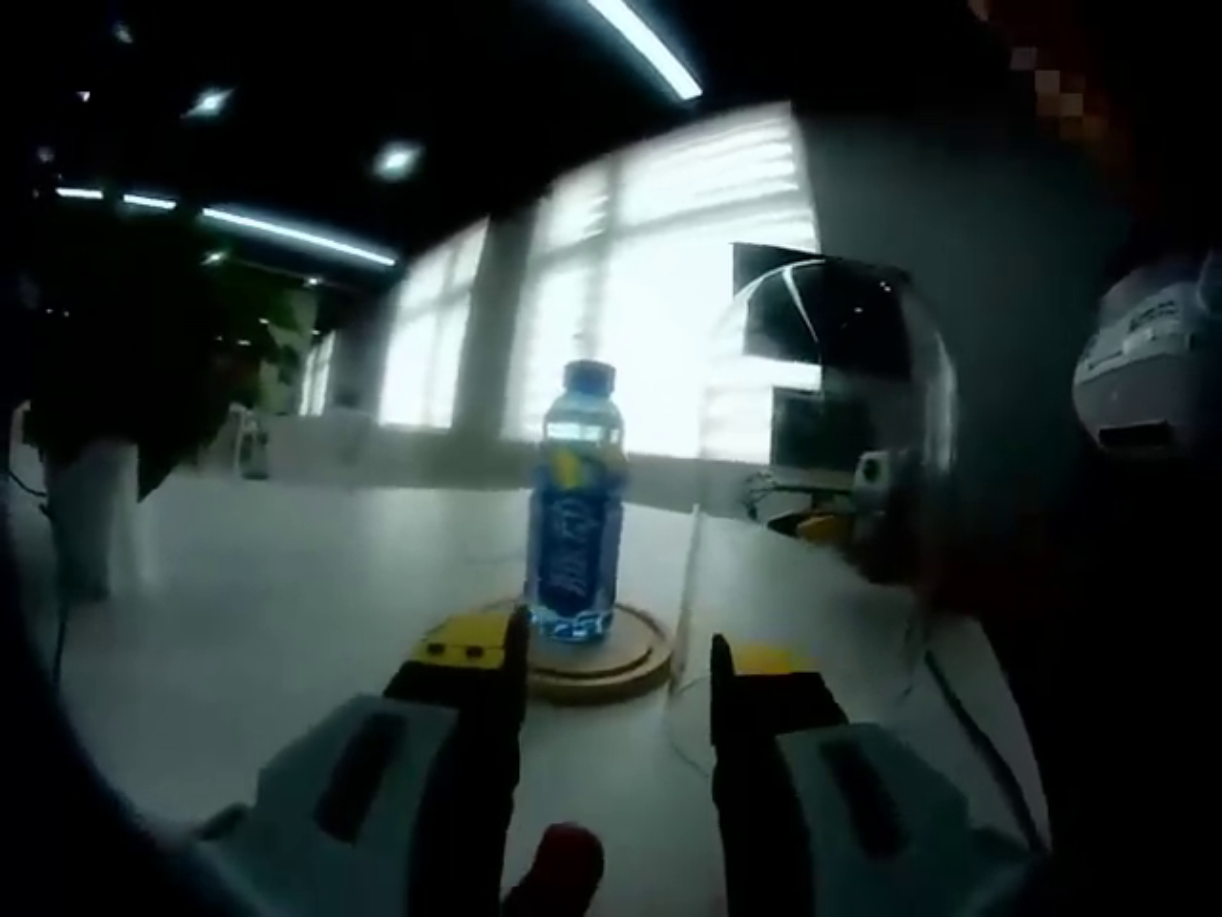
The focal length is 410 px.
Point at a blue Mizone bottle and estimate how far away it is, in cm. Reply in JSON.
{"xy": [583, 469], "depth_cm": 27.7}
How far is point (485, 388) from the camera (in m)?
2.592
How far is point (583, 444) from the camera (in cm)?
27.9
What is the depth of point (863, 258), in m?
1.184
